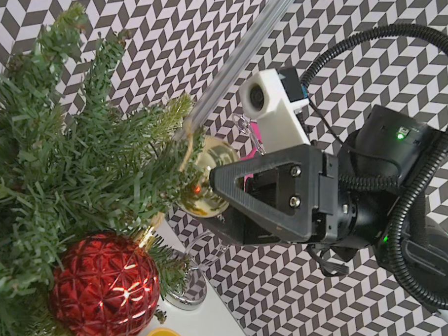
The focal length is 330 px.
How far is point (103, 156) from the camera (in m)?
0.19
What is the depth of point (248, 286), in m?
0.82
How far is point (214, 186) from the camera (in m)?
0.22
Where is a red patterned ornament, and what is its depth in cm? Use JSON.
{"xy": [105, 293], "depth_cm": 14.9}
